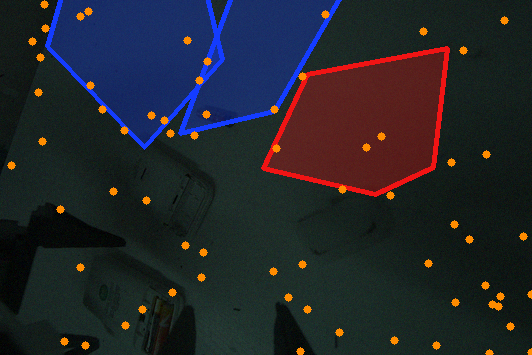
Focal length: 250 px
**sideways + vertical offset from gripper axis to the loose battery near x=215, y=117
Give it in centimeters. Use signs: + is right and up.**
[-1.5, 2.5]

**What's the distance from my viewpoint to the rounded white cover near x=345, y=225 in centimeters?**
16.0

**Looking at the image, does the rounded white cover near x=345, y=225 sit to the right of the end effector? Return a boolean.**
true

